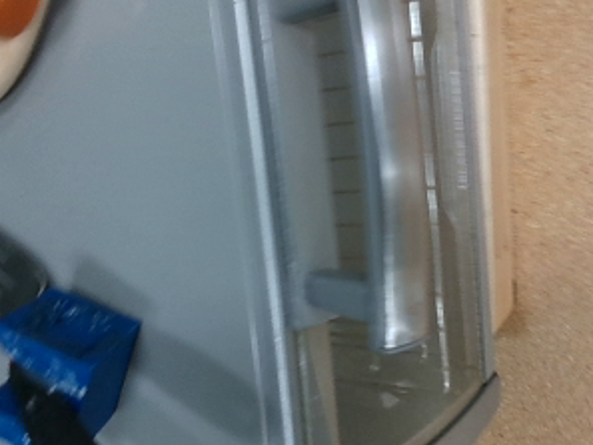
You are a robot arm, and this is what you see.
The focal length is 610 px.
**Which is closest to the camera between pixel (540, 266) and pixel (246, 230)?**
Pixel (246, 230)

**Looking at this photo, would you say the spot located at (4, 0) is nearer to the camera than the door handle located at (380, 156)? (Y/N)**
N

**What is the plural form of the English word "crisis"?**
Crises

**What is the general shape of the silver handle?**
A long, slightly curved bar

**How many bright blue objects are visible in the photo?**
One

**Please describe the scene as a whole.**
The slightly blurred photo shows a grey appliance resembling a toaster oven, with a silver handle on its glass door. A blue object with white markings, a dark rounded object and part of a pale item holding something orange appear along the left side. A speckled tan surface fills the right side.

